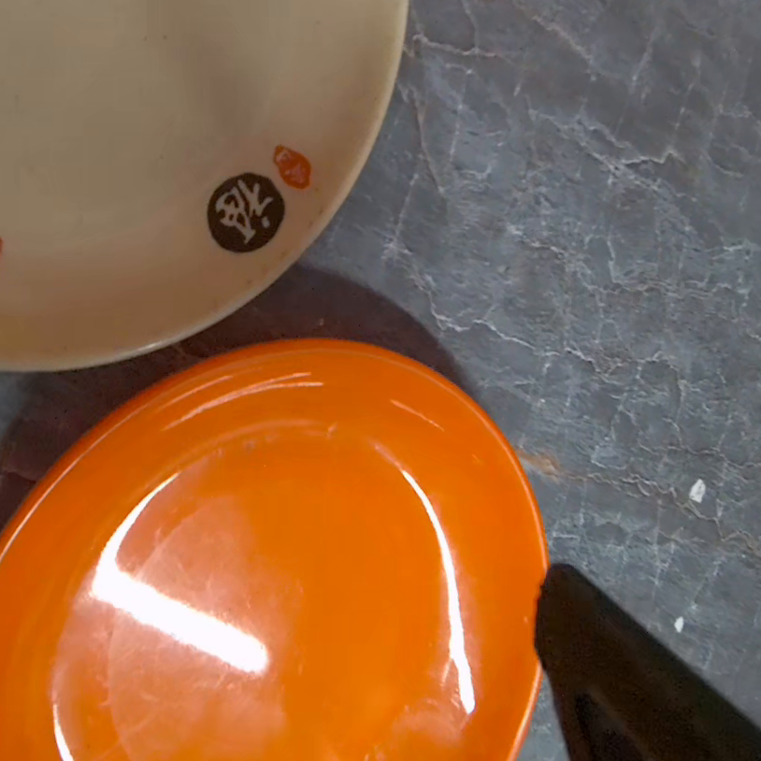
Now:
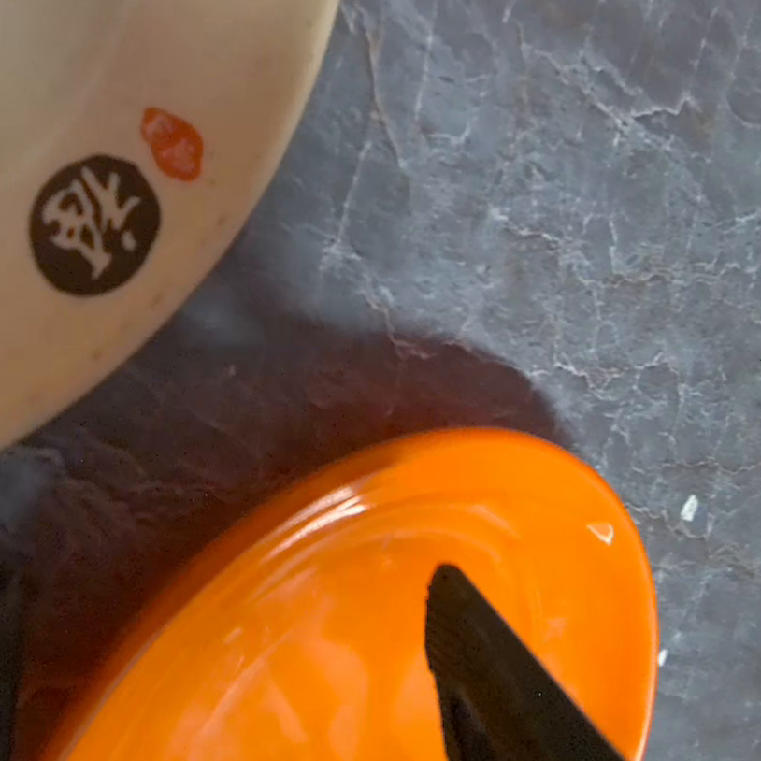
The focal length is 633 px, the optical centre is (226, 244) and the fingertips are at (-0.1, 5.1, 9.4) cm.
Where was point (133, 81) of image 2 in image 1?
[269, 130]
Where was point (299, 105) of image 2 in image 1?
[367, 148]
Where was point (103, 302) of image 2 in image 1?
[249, 256]
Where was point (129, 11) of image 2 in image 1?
[269, 91]
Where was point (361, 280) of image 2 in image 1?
[411, 269]
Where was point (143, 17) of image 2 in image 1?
[276, 94]
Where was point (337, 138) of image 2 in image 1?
[395, 170]
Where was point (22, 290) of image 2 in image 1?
[202, 247]
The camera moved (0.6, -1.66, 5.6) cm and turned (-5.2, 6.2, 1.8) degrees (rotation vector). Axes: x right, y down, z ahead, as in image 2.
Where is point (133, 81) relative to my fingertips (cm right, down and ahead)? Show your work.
In image 1: (269, 130)
Lens distortion: small
With the camera's turn undone = (269, 130) rotated by (5.2, -6.2, -1.8) degrees = (196, 69)
Disparity in x = 196 - 133 = 63 px
Pixels from centre = 196 - 226 = -30 px
Depth = (focal length * move right - pixels from centre * move ahead) / disparity = (633 * 0.6 - (-30) * 5.6) / 63 = (379.8 - (-168)) / 63 = 547.8 / 63 = 8.7 cm
Right of the camera = (x - centre x) * depth / focal length = (133 - 226) * 8.7 / 633 = -1.3 cm
Down from the camera = (y - centre y) * depth / focal length = (81 - 244) * 8.7 / 633 = -2.2 cm
Offset = (right, down, depth) - fingertips = (-1.3, -2.2, 8.7) - (-0.1, 5.1, 9.4) = (-1.2, -7.3, -0.7) cm
Between the fingers? no
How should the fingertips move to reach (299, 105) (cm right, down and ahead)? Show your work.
In image 1: (367, 148)
Lens distortion: small, but non-square pixels can throw off triangulation
Depth by eye ≈ 8.3 cm
Right of the camera = (x - centre x) * depth / focal length = (299 - 226) * 8.3 / 633 = 1.0 cm
Down from the camera = (y - centre y) * depth / focal length = (105 - 244) * 8.3 / 633 = -1.8 cm
Offset = (right, down, depth) - fingertips = (1.0, -1.8, 8.3) - (-0.1, 5.1, 9.4) = (1.1, -6.9, -1.1) cm
Between the fingers? no
